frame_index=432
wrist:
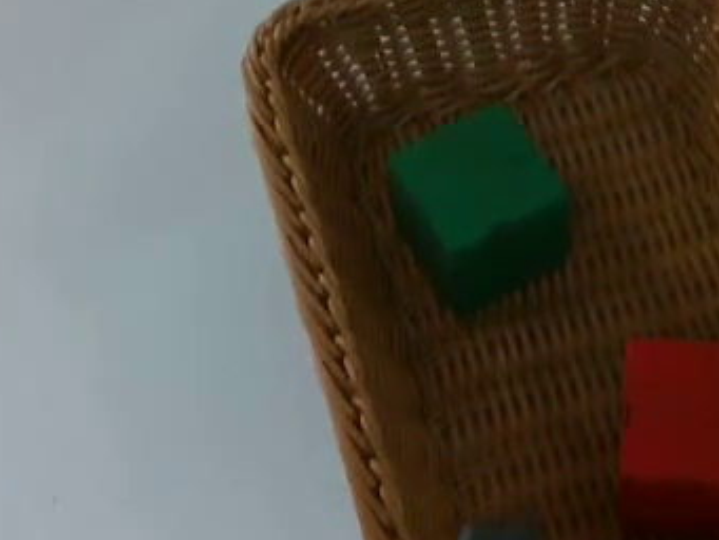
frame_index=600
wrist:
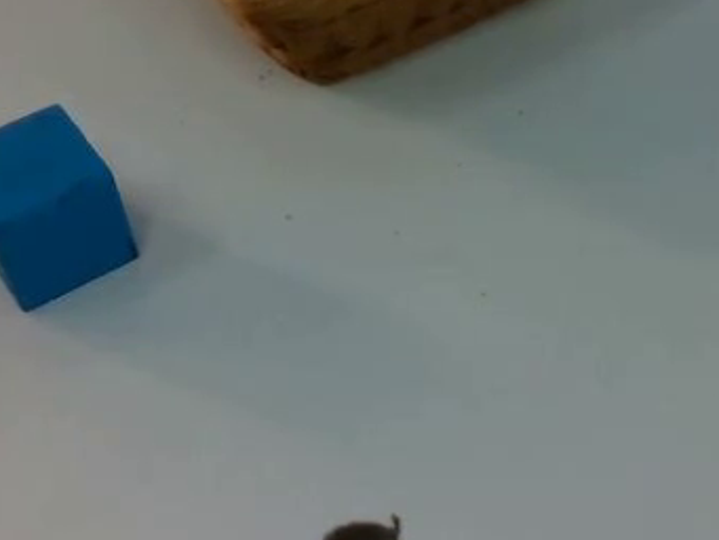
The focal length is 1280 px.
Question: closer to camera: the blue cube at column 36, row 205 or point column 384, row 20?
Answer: The closer one is the blue cube at column 36, row 205.

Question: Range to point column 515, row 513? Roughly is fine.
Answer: It's 44 centimeters away.

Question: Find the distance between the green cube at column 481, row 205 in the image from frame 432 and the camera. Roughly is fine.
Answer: About 44 centimeters from the camera.

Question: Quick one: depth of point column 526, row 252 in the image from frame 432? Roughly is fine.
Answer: Roughly 46 centimeters.

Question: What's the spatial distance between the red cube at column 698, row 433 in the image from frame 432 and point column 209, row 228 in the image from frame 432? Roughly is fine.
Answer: Somewhere around 22 centimeters.

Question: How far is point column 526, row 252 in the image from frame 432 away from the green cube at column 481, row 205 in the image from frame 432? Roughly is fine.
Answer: They're about 3 centimeters apart.

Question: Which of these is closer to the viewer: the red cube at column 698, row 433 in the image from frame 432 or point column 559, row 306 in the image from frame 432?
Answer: The red cube at column 698, row 433 in the image from frame 432, I think.

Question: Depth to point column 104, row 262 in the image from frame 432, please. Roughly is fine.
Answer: The camera is 52 centimeters from point column 104, row 262 in the image from frame 432.

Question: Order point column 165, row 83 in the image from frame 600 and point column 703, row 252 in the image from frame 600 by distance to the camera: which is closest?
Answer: Pretty sure it's point column 703, row 252 in the image from frame 600.

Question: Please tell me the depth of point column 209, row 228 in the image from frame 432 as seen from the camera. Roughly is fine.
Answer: Somewhere near 52 centimeters.

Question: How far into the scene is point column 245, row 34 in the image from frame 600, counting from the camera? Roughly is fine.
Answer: It's 61 centimeters away.

